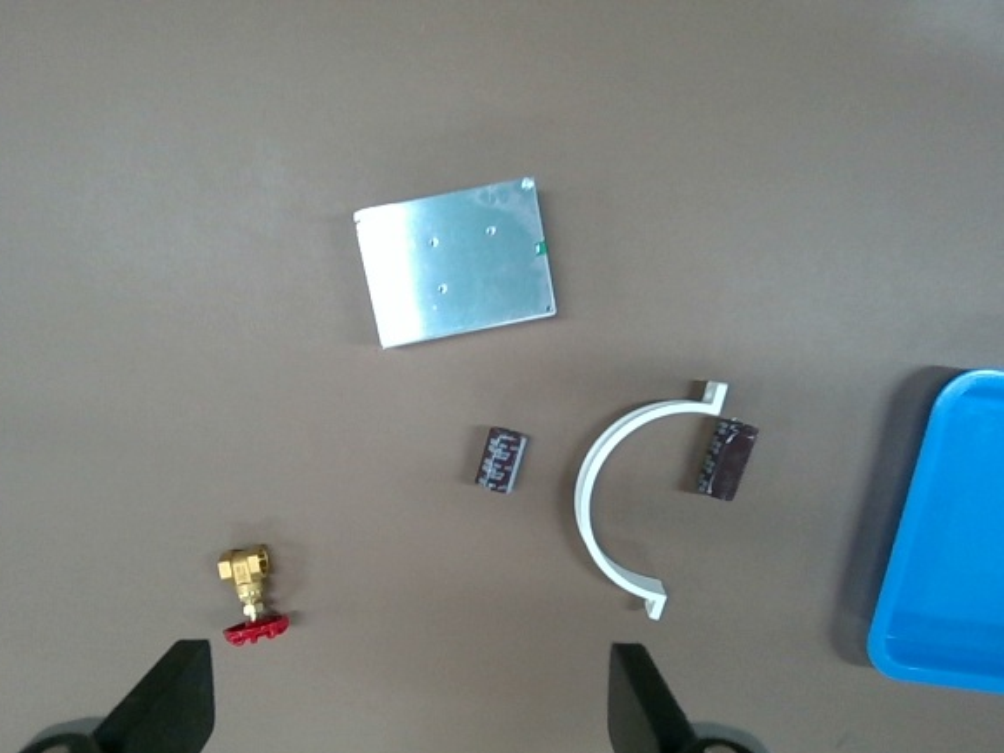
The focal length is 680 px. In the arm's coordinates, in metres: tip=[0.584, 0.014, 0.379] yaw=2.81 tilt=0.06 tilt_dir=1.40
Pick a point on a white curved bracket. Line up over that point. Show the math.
White curved bracket: at (646, 586)
Spot straight below the gripper: (435, 429)
Error right in the picture ≈ 0.171 m
Error up in the picture ≈ -0.131 m
Picture right, in the arm's axes = (cos(yaw), sin(yaw)) = (cos(2.81), sin(2.81)) = (-0.946, 0.326)
Picture up, in the arm's axes = (-sin(yaw), cos(yaw)) = (-0.326, -0.946)
Move = error right · picture right + error up · picture up = 0.171 · (-0.946, 0.326) + (-0.131) · (-0.326, -0.946) = (-0.119, 0.180) m
New position = tip + move = (0.584, 0.014) + (-0.119, 0.180) = (0.465, 0.194) m
Distance to move = √((-0.119)² + 0.180²) = 0.216 m
Lined up before the move (within 0.02 m)? 0.216 ≥ 0.02, so no
